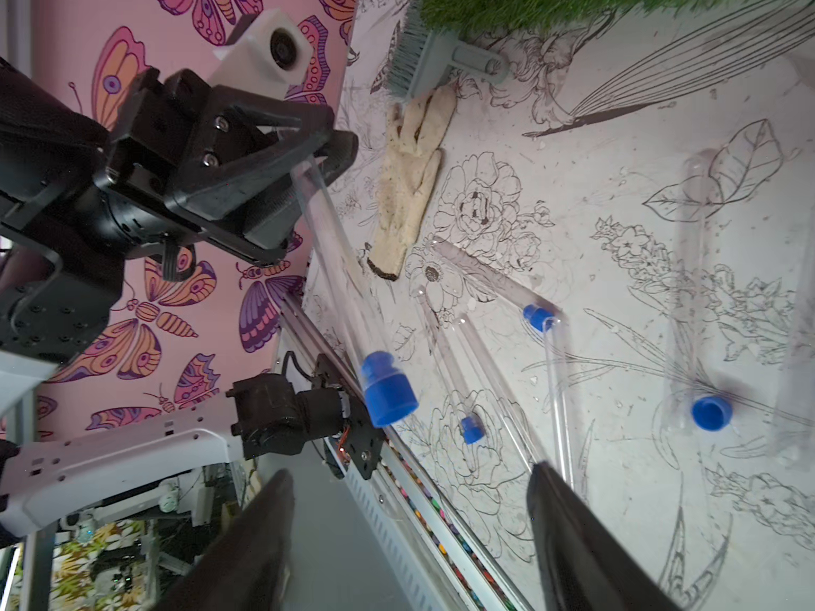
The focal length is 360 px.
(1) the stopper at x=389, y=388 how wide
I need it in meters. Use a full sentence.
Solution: The span of the stopper at x=389, y=388 from edge to edge is 0.015 meters.
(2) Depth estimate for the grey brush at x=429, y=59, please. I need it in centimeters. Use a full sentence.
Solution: The grey brush at x=429, y=59 is at a depth of 39.9 centimeters.
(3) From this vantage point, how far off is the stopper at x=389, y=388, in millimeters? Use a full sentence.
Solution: Measured from the camera, the stopper at x=389, y=388 is 115 millimeters away.
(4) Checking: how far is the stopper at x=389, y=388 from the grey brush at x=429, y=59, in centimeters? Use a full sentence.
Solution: The stopper at x=389, y=388 and the grey brush at x=429, y=59 are 39.1 centimeters apart.
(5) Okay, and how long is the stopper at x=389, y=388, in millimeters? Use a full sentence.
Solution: The overall length of the stopper at x=389, y=388 works out to 23 millimeters.
